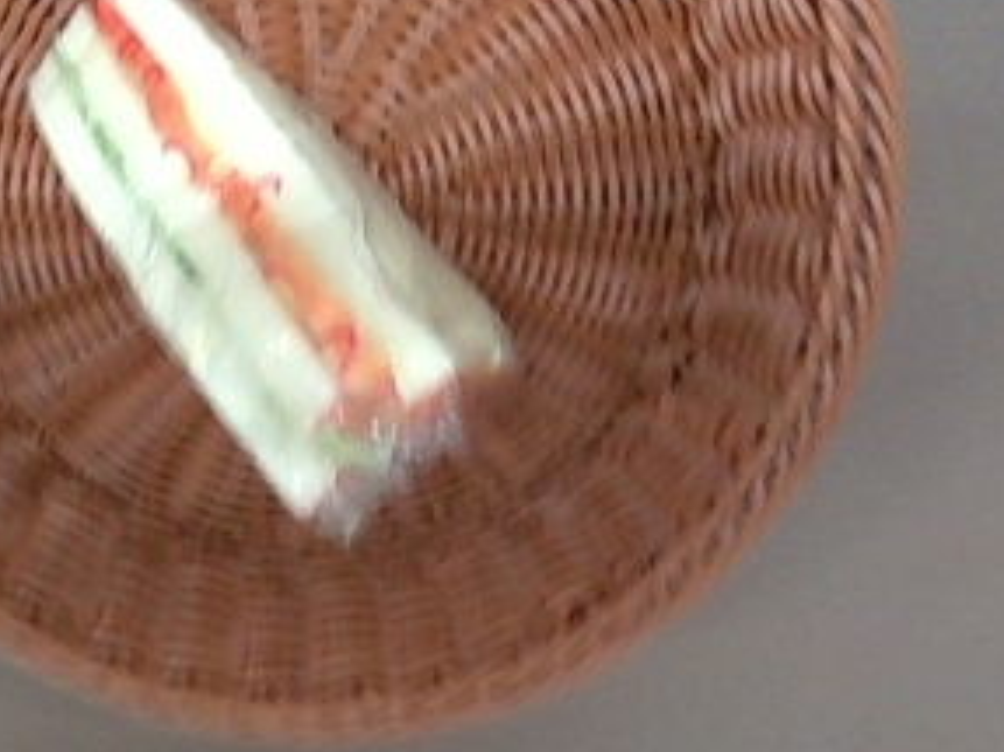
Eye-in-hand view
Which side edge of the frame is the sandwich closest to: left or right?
left
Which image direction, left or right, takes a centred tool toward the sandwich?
left
